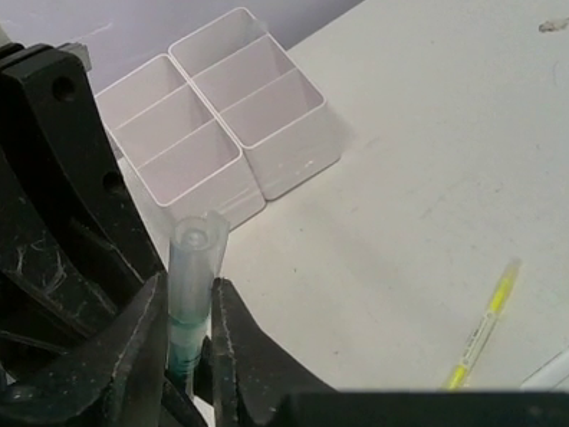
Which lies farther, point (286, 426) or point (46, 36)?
point (46, 36)

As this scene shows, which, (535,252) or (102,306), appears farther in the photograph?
(535,252)

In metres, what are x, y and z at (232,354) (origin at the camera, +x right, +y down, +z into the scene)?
(-0.009, 0.023, 0.092)

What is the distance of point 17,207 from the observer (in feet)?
0.48

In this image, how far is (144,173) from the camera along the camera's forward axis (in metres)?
0.53

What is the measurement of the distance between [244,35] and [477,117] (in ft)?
0.82

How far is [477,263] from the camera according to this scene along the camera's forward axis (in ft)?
1.48

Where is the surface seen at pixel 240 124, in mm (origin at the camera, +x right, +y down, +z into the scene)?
(-44, -88, 561)

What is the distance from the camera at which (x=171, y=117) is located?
57.4cm

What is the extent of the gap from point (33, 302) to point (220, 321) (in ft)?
0.31

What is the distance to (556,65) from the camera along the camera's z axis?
0.59 meters

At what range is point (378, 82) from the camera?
66.3 cm

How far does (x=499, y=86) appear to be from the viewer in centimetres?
59.0

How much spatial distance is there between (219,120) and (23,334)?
39.1 centimetres

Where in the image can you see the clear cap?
[193, 265]

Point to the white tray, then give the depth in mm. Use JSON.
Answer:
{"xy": [214, 114], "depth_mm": 543}

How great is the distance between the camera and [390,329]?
1.420ft

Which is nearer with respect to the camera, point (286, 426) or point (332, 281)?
point (286, 426)

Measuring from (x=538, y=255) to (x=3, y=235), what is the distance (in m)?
0.40
